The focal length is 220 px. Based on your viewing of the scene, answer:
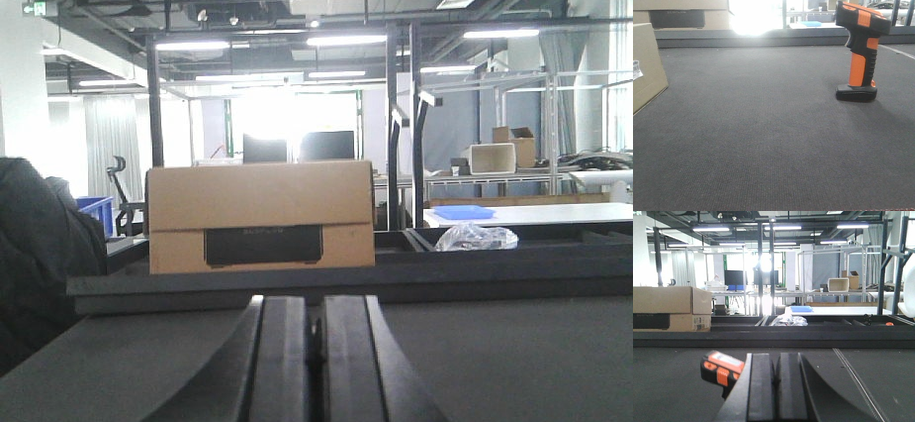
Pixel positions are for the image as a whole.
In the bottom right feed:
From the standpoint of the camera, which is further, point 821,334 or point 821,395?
point 821,334

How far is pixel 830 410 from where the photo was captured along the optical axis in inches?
2.71

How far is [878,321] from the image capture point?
6.317ft

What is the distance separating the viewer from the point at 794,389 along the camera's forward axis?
0.084 meters

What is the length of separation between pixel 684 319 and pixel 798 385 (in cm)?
106.1

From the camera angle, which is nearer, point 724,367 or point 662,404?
point 724,367

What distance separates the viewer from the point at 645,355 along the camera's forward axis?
95.2 cm

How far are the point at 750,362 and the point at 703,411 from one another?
1.746 ft

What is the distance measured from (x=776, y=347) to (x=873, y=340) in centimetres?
44.0

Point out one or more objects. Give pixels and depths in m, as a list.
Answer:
- scanner gun (720, 370): 0.393 m

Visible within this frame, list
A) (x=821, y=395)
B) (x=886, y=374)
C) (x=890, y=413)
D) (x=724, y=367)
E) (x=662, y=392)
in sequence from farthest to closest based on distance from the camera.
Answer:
(x=886, y=374) → (x=662, y=392) → (x=890, y=413) → (x=724, y=367) → (x=821, y=395)

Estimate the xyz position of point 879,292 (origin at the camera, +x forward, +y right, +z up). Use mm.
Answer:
(1985, 947, 151)

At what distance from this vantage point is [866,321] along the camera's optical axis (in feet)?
6.176

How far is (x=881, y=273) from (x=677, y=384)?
181.5 centimetres

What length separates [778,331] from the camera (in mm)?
1256

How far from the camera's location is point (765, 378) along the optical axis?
90 mm

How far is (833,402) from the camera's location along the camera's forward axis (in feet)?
0.241

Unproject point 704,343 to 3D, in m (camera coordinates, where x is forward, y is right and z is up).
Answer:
(1.040, -0.337, -0.167)
